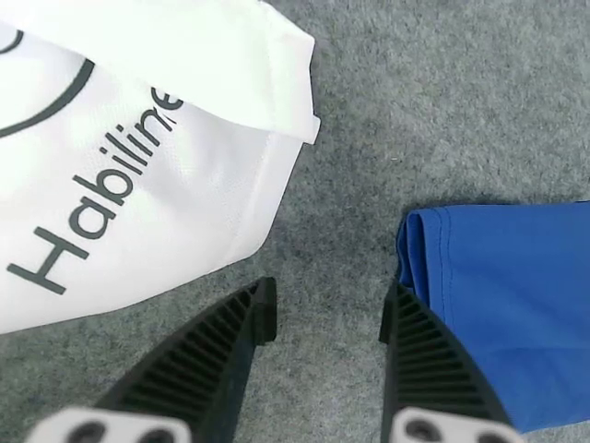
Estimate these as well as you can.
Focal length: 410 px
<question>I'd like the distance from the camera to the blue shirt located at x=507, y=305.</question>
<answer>Around 10 inches.</answer>
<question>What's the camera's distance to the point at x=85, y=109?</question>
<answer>Maybe 6 inches.</answer>
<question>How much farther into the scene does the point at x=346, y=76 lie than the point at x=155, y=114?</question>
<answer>Estimated 2 inches.</answer>
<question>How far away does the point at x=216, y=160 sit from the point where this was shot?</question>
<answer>7 inches from the camera.</answer>
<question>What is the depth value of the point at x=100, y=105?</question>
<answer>Depth: 6 inches.</answer>
